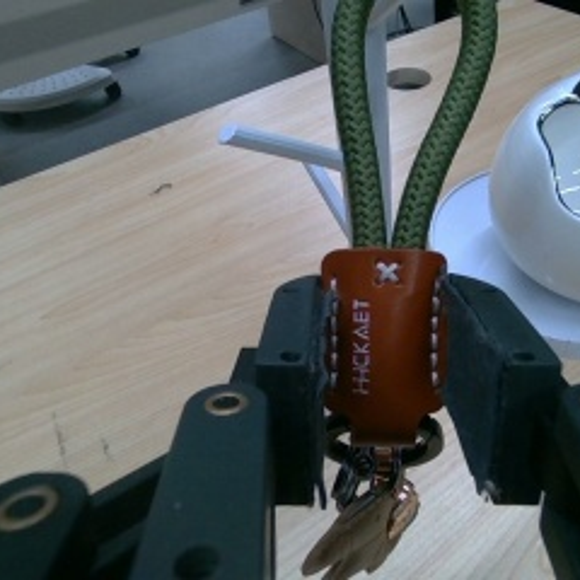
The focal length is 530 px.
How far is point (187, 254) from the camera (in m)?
0.375
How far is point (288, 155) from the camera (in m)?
0.177
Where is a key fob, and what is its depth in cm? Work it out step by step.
Position in the image: (383, 346)
Edge pixels: (384, 250), (384, 445)
Apparent size = 445 - 250 = 195 px
Actual size ≈ 3.6 cm
Distance = focal length * actual size / apparent size = 530 * 3.6 / 195 = 9.8 cm
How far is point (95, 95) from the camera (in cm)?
178.9
